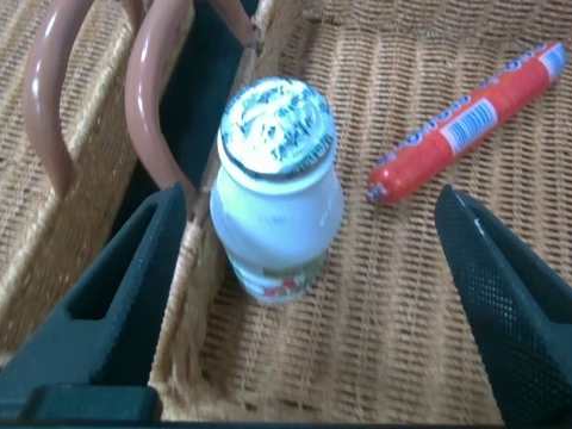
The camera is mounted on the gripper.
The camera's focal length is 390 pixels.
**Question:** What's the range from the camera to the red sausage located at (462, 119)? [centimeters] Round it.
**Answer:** 24 centimeters

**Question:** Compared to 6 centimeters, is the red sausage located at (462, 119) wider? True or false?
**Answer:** false

